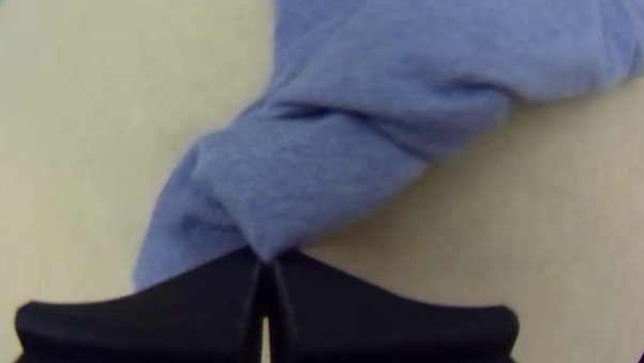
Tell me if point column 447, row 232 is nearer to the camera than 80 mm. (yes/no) No
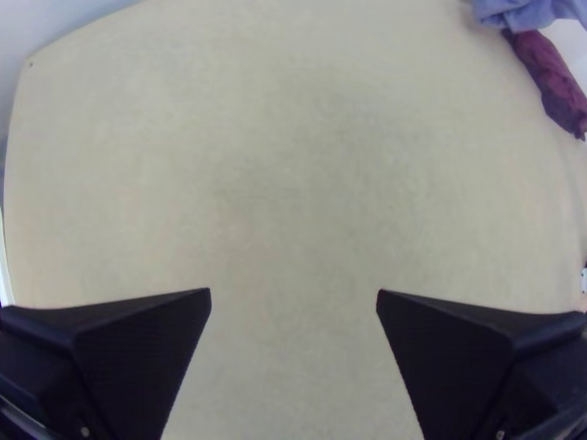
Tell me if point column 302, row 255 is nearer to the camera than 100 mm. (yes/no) No
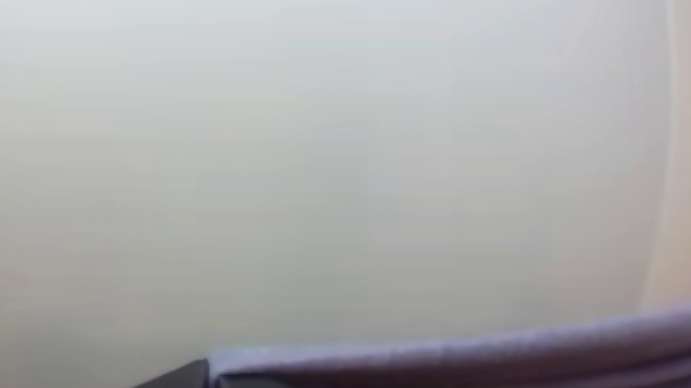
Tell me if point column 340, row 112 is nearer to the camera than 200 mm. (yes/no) No
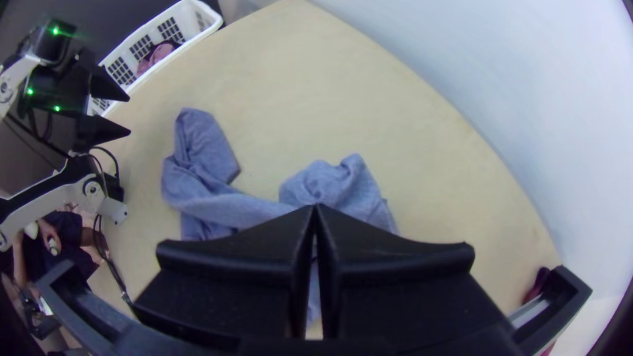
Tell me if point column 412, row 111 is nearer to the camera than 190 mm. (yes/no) No
